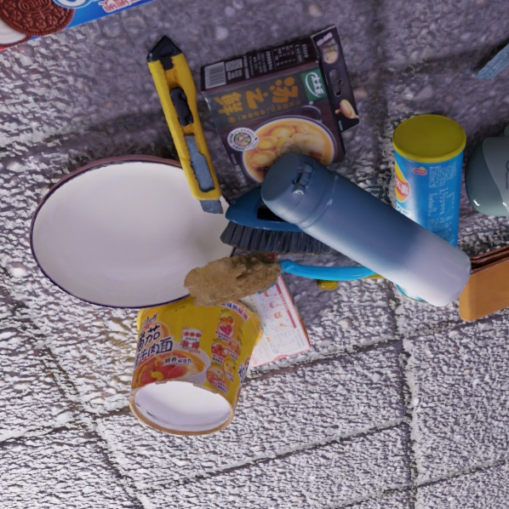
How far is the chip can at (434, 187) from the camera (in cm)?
82.3
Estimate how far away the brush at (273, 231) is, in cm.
76.9
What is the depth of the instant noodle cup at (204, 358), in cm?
83.8
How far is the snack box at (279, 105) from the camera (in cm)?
70.7
